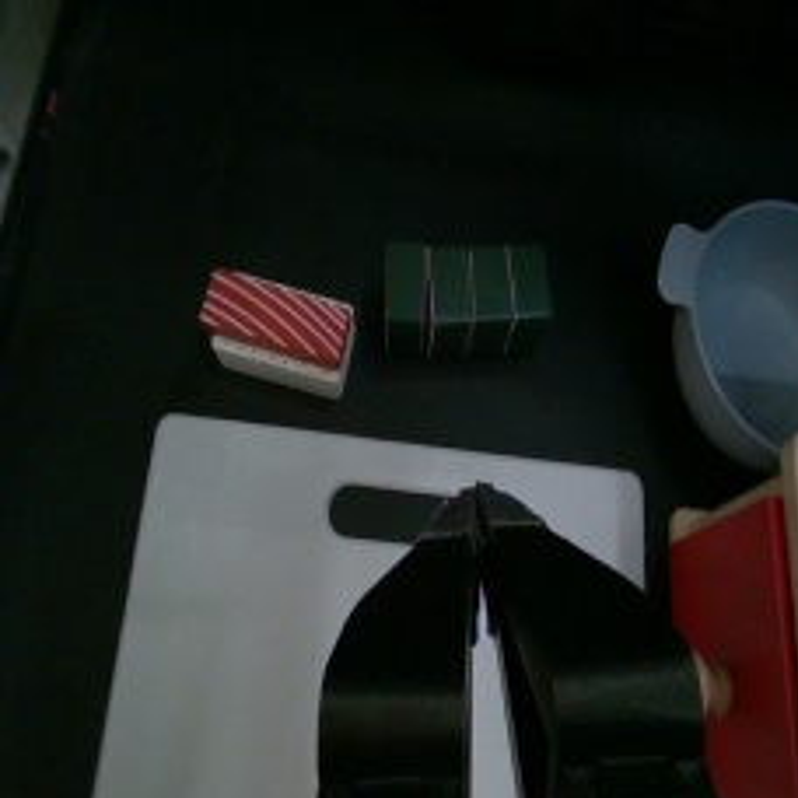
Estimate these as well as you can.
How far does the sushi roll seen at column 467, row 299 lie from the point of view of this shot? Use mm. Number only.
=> 310
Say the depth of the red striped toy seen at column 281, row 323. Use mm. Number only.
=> 303
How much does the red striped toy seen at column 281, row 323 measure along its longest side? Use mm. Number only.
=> 86
